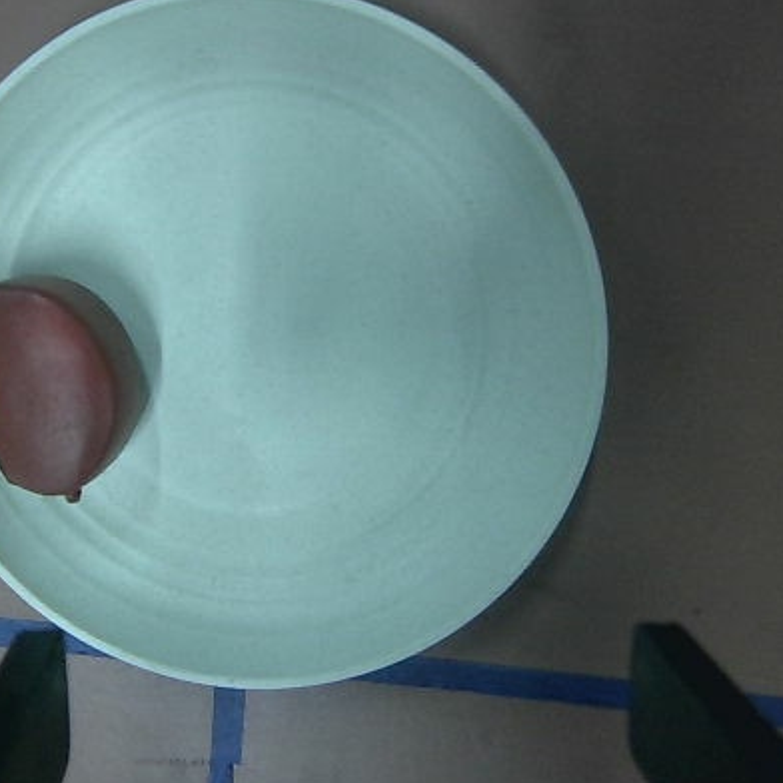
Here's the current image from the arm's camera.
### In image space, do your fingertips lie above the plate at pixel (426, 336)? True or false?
False

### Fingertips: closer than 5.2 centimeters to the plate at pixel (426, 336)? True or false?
False

